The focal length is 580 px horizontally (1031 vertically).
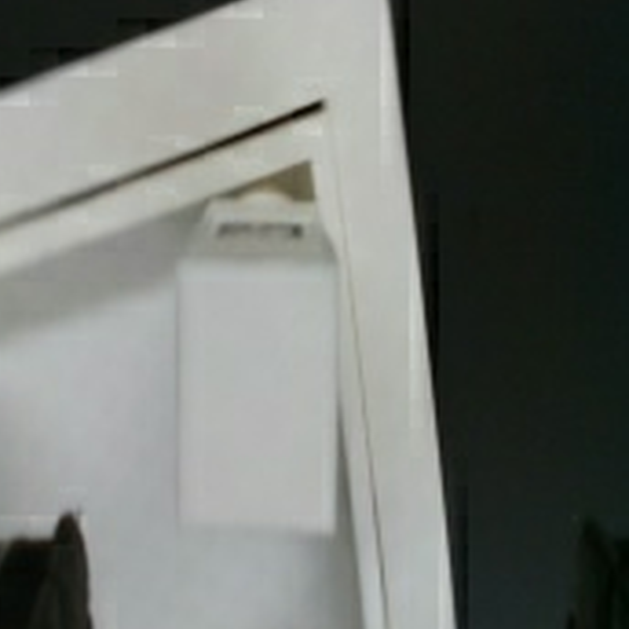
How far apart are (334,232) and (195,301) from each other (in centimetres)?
7.2

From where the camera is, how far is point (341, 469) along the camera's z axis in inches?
8.10

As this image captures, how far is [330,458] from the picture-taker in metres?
0.114

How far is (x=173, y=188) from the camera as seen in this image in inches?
6.64

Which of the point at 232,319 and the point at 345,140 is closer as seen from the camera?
the point at 232,319

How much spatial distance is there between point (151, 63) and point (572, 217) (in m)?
0.144

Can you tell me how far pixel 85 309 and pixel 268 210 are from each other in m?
0.076

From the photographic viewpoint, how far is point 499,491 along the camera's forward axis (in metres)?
0.213

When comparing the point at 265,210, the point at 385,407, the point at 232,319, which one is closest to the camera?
the point at 232,319

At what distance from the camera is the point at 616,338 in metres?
0.209

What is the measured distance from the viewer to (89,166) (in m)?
0.167

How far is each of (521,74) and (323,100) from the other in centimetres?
7.4

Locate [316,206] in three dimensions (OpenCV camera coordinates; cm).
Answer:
(0.1, -1.8, 17.1)

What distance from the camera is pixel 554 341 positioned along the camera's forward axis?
8.19 inches

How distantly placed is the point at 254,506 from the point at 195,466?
0.040 ft

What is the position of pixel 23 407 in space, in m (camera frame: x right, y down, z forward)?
(-0.100, 0.018, 0.198)

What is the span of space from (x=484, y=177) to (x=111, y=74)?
4.86 inches

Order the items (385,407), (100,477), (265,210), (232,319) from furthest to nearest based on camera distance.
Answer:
(100,477) > (385,407) > (265,210) > (232,319)

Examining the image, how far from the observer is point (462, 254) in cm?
20.3

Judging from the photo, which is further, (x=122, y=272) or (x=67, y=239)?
(x=122, y=272)

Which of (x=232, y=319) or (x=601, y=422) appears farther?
(x=601, y=422)

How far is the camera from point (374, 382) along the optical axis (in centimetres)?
17.9

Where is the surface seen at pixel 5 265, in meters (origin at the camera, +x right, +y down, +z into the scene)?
(-0.092, -0.008, 0.169)
